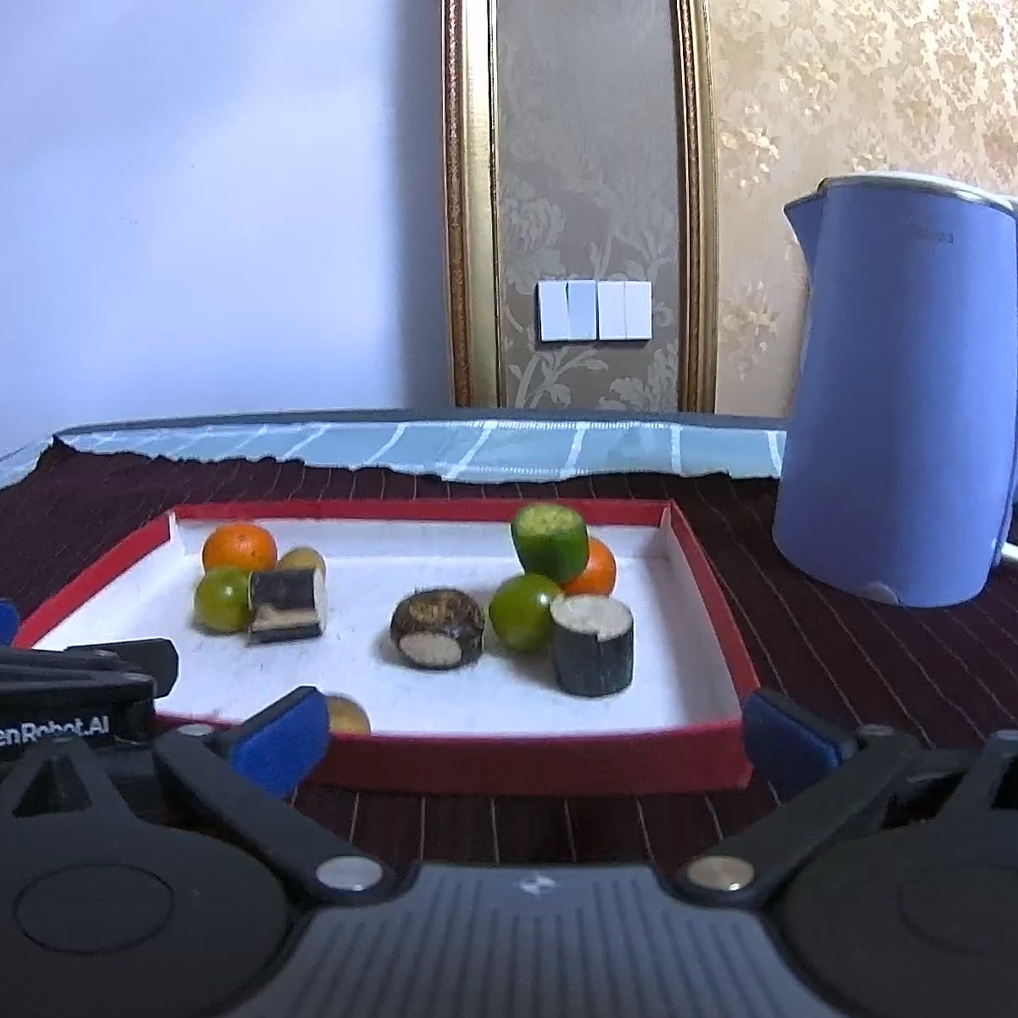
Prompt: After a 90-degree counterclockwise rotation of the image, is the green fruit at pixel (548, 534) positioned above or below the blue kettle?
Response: below

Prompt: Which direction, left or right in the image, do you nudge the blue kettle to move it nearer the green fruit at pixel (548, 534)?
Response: left

